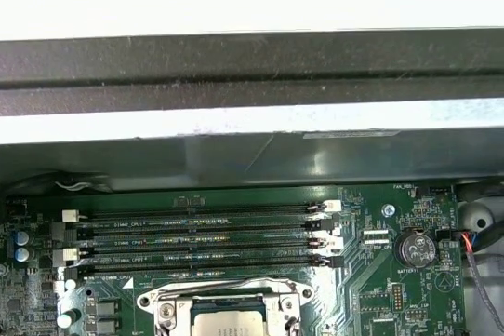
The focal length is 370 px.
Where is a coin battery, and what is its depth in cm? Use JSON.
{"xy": [416, 247], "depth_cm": 21.3}
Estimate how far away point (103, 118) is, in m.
0.067
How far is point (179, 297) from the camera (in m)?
0.210
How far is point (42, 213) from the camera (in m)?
0.213
